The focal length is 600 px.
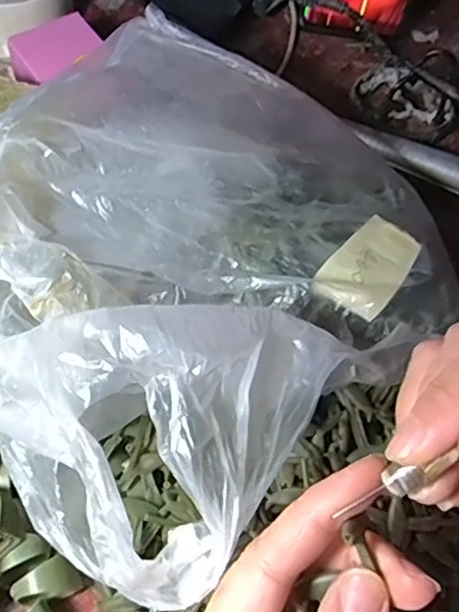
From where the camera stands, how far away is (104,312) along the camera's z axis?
21.5 cm

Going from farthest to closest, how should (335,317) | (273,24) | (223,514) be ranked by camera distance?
(273,24)
(335,317)
(223,514)

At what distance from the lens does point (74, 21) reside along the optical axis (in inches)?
15.14

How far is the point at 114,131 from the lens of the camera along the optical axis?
26.1 cm

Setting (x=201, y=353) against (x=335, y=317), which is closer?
(x=201, y=353)

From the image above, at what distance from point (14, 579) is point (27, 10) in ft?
1.132

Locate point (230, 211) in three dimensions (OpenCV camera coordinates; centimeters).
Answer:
(0.0, -4.5, 28.6)

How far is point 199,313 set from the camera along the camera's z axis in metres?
0.224

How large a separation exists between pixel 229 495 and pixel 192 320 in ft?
0.202

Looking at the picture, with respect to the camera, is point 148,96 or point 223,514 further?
point 148,96

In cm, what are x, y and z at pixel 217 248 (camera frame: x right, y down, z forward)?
(-0.6, -2.7, 28.7)

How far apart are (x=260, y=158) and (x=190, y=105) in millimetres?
42

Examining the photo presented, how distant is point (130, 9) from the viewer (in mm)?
448

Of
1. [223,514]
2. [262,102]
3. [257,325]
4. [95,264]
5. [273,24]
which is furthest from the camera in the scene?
[273,24]

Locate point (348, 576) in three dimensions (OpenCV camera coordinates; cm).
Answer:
(3.6, 8.4, 19.4)

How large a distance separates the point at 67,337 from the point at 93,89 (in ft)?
0.422

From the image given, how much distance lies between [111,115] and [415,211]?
16.8cm

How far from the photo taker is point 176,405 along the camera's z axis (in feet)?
0.670

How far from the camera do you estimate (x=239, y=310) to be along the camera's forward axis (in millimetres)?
231

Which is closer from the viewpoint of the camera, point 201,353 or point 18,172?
point 201,353

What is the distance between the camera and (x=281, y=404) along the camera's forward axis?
0.229 metres

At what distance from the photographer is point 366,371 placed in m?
0.275
